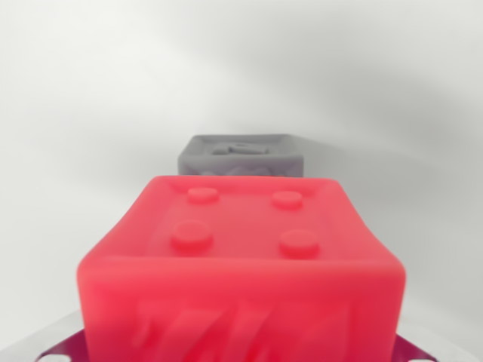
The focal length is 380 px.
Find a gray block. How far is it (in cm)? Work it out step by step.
Position in the image: (262, 154)
Endpoints: (181, 153), (302, 155)
Size in the image = √((302 - 181)² + (155 - 153)²) = 121 px
Physical size ≈ 5.3 cm
Depth = focal length · physical size / size in the image = 380 · 5.3 / 121 = 16.6 cm
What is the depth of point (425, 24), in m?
0.197
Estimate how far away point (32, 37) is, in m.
0.200
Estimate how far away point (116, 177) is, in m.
0.221
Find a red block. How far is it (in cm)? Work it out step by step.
Position in the image: (220, 268)
Endpoints: (78, 268), (403, 268)
Size in the image = 403 - 78 = 325 px
Physical size ≈ 5.7 cm
Depth = focal length · physical size / size in the image = 380 · 5.7 / 325 = 6.7 cm
